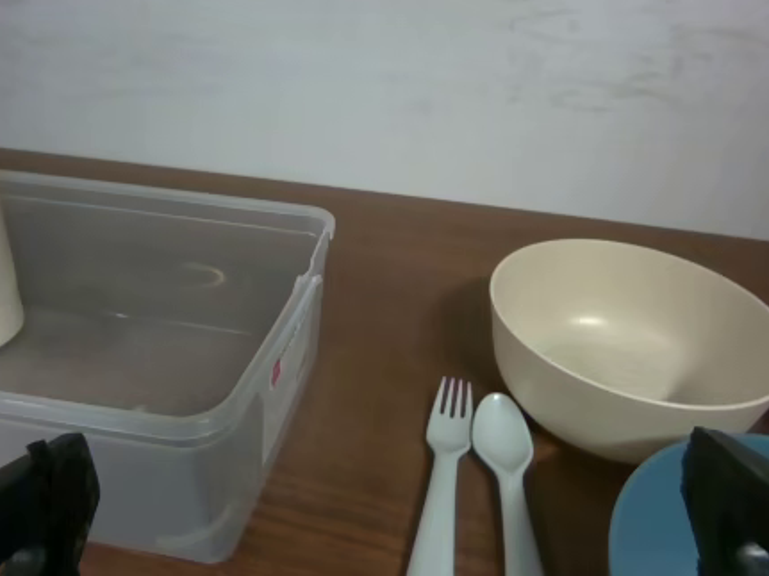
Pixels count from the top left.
How far away does the blue bowl at (652, 537) sit from the point where this was shot? Answer in a sentence. Answer: Looking through the camera, the blue bowl at (652, 537) is about 22.7 cm away.
Forward distance along the gripper's axis, fingertips to the container at (156, 361)? Answer in a sentence. Answer: Measured along the approach axis, the fingertips are short of the container at (156, 361) by 23.9 cm.
Tell me whether the jaws would still fall short of the fork at (448, 423) once pushed 10 cm along their axis. (Y/N) Answer: Y
